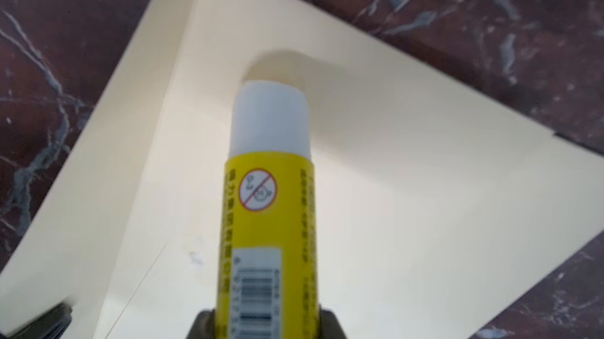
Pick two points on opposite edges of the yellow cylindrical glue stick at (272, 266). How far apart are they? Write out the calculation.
Physical size ≈ 2.2 cm
Opposite edges: (219, 266), (315, 266)
Size in pixels = 315 − 219 = 96 px
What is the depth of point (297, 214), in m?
0.088
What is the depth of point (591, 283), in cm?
15.0
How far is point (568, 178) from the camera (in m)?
0.125
